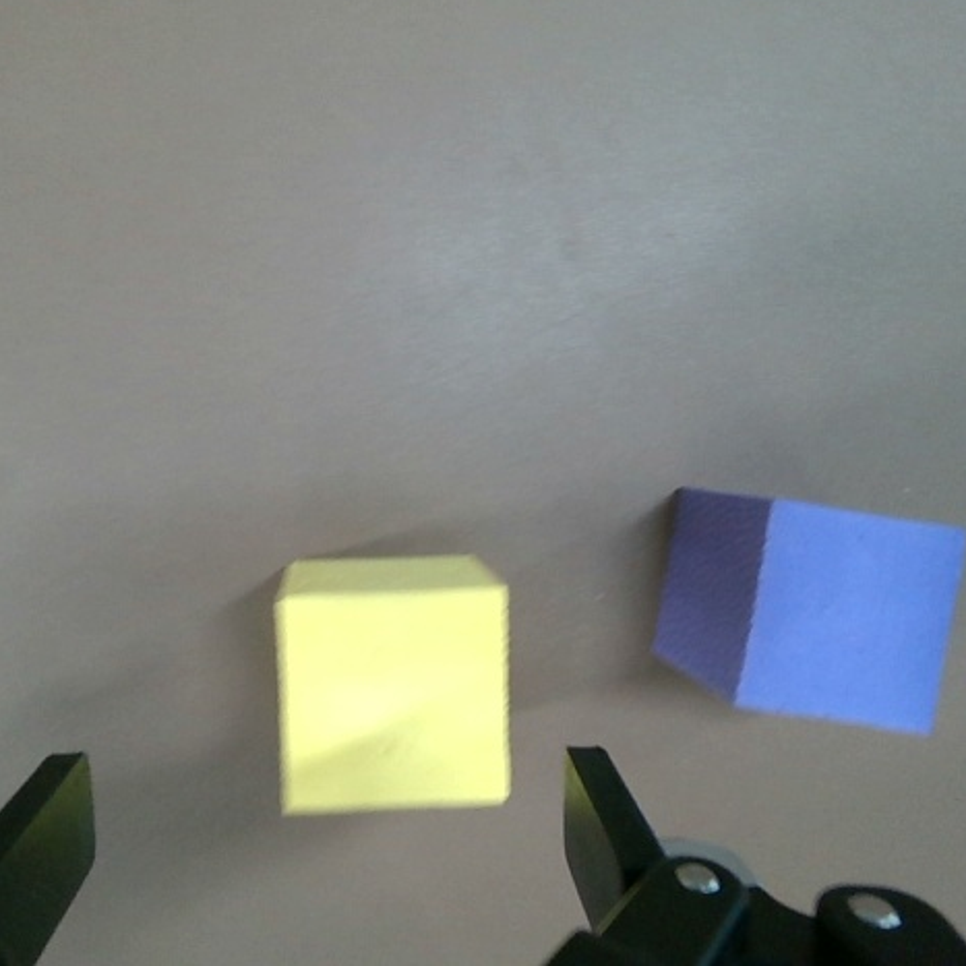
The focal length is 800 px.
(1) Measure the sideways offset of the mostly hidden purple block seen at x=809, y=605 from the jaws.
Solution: Best guess: 5.1 inches to the right.
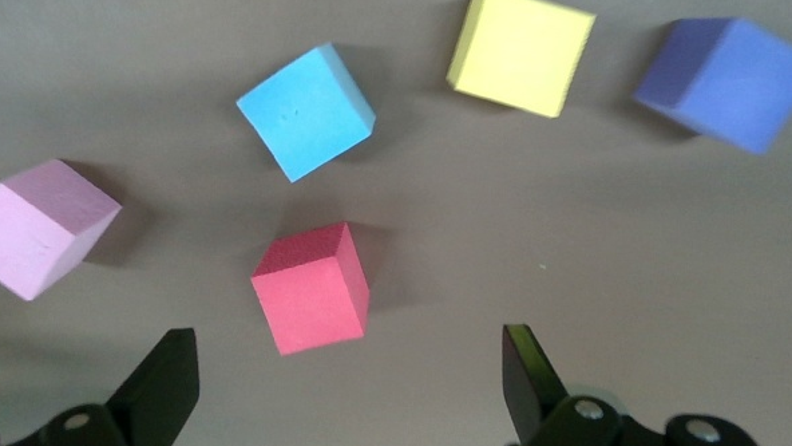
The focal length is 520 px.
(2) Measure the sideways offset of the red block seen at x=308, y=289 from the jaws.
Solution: Best guess: 1.5 inches to the left.
